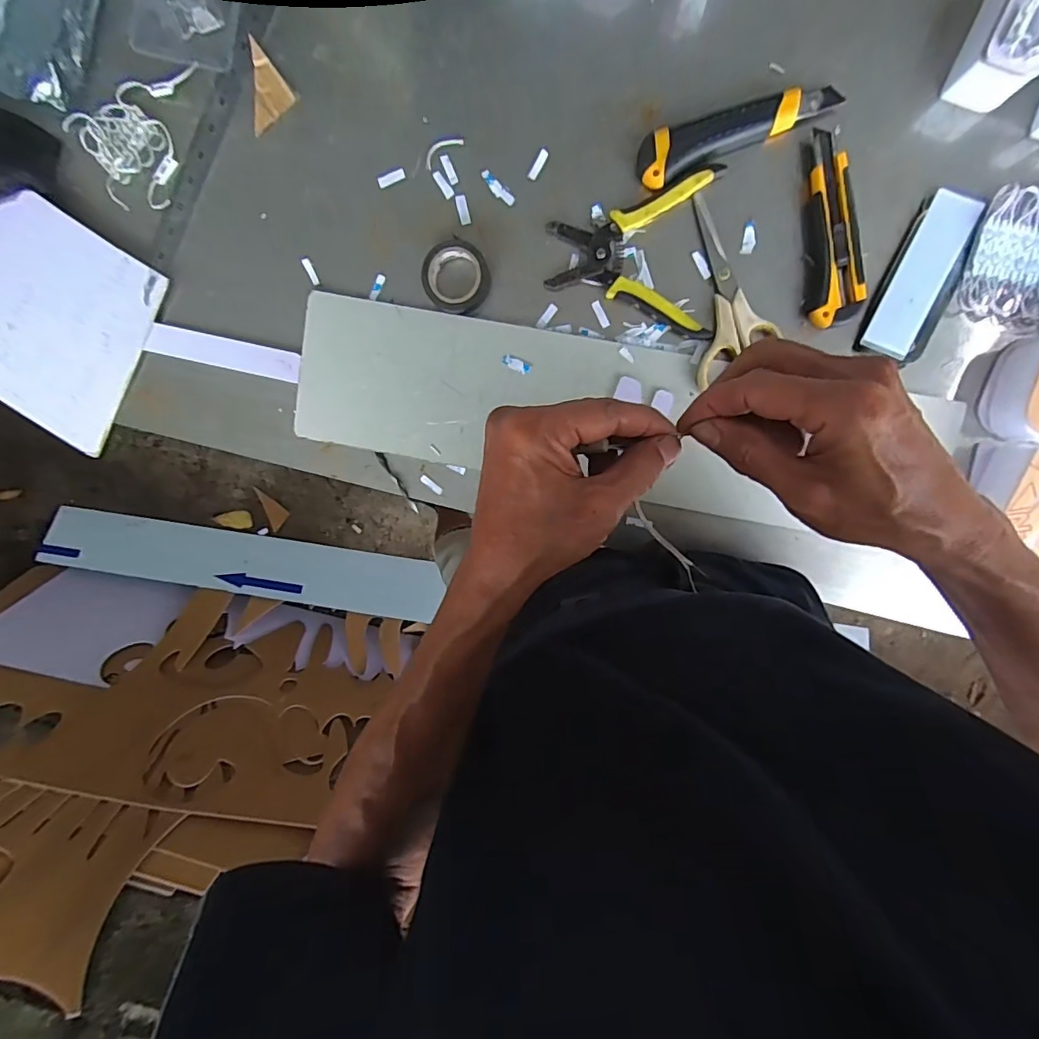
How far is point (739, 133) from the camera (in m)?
0.43
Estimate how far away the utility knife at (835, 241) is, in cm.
44.6
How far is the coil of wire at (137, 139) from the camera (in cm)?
48.4
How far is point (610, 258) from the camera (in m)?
0.46
